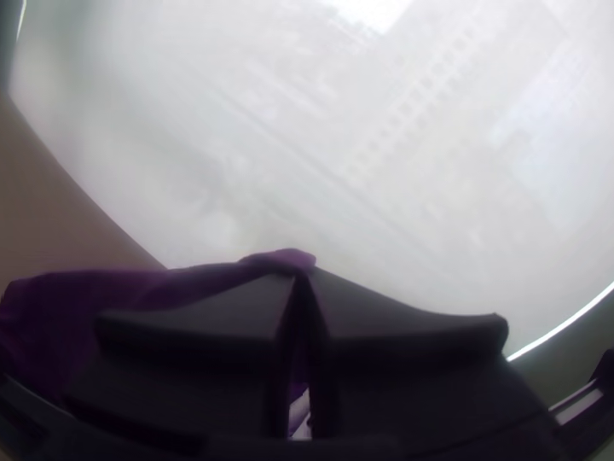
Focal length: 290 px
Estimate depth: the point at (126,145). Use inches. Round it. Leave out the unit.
24
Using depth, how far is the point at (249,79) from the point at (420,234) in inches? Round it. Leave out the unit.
19
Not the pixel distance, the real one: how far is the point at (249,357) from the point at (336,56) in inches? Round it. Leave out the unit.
20
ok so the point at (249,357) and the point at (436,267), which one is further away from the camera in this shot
point at (436,267)
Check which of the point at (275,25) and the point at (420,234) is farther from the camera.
point at (420,234)
